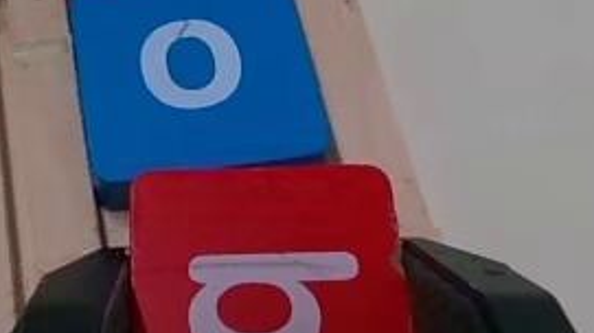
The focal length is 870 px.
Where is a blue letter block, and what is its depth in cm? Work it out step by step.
Pixel: (196, 71)
Opposite edges: (82, 103), (308, 50)
Span in the image = √((308 − 82)² + (103 − 50)²) = 232 px
Real span ≈ 3.2 cm
Distance = focal length × real span / span in the image = 870 × 3.2 / 232 = 12.0 cm
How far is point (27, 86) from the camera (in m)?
0.12
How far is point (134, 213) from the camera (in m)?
0.10
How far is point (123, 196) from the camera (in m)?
0.11
